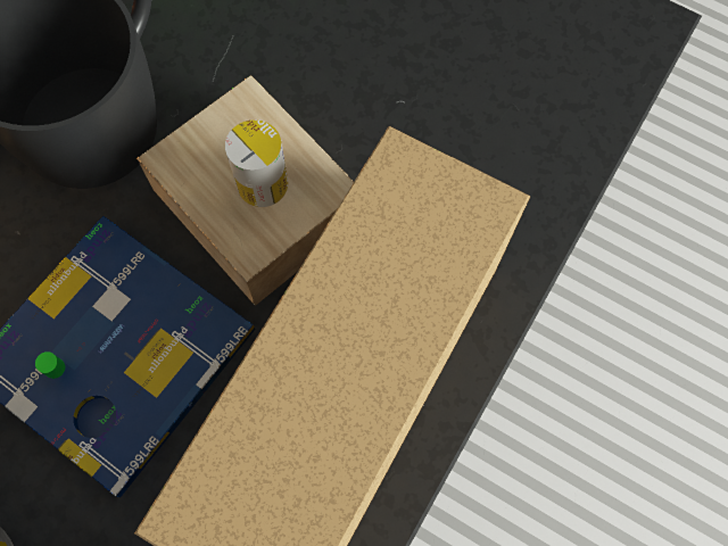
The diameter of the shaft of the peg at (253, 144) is 1.0 inches.
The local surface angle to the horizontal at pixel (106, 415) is 0 degrees.
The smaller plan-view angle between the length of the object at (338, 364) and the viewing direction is 28 degrees.
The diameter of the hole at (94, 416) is 0.8 inches.
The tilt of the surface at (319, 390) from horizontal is 0 degrees.
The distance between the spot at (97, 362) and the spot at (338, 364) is 6.1 inches.
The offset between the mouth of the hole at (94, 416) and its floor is 0.3 inches.
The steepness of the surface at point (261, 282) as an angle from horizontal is 90 degrees.
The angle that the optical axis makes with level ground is 70 degrees.
